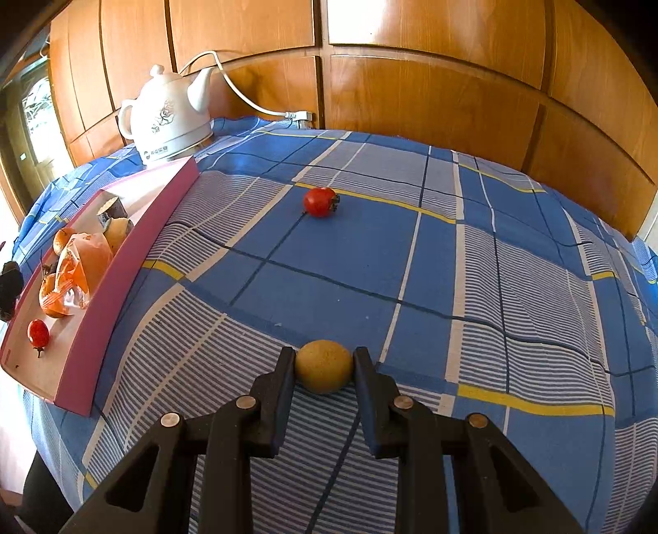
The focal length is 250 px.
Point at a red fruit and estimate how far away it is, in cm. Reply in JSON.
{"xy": [320, 202], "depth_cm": 19.8}
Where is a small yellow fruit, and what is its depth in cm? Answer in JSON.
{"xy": [324, 370], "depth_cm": 10.5}
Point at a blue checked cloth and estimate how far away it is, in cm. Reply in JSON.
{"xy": [452, 267], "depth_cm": 16.9}
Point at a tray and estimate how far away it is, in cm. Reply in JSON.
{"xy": [123, 271], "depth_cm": 14.6}
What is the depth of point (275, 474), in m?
0.09
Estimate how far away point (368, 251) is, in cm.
18.2
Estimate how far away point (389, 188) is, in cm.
23.9
